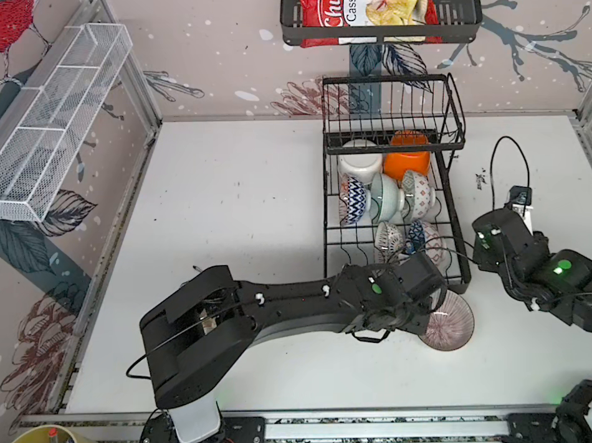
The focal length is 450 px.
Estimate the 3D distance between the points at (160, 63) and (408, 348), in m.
0.884
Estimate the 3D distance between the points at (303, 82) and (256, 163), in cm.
24.9
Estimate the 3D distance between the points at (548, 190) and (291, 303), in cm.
79.0
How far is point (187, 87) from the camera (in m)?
1.203
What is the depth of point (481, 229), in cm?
63.4
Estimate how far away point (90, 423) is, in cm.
77.9
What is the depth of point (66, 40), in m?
0.876
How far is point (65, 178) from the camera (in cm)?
71.6
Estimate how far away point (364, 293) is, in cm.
60.1
